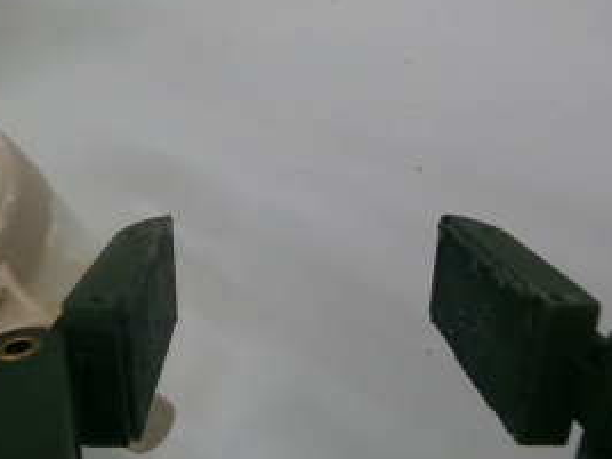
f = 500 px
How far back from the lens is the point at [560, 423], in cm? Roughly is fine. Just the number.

8

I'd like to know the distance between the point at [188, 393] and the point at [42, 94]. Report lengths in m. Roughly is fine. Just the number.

0.23

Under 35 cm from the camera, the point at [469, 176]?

Yep.

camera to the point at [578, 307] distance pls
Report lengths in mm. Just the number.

73

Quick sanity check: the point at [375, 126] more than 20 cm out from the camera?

Yep.

